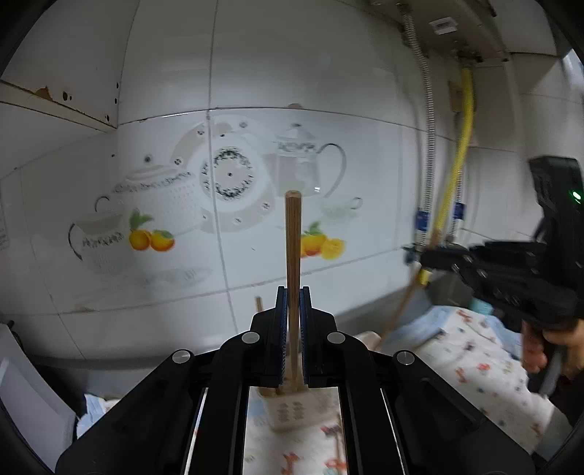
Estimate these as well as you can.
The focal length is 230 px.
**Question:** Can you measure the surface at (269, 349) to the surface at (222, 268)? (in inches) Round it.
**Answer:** 10 in

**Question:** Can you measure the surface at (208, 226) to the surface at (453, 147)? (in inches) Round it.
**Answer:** 23 in

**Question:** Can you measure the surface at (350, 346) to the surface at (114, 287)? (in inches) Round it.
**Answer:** 13 in

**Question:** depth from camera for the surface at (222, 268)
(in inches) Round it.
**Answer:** 12 in

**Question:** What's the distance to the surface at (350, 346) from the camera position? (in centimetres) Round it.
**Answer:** 7 cm

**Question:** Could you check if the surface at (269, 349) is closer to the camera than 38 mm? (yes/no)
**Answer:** no

